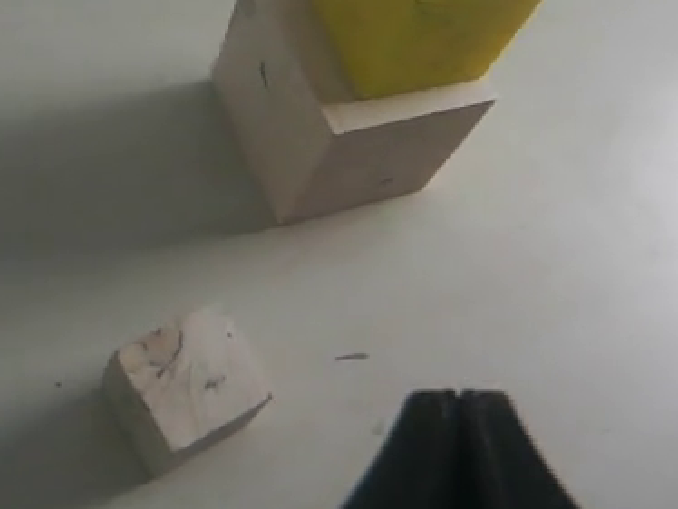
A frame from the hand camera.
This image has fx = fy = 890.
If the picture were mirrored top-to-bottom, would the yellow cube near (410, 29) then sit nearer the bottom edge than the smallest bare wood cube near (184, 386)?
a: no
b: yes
b: yes
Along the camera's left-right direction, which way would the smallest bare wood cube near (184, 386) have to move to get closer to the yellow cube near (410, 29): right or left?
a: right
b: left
a: right
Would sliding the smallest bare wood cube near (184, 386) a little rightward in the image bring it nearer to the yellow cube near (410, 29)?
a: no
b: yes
b: yes
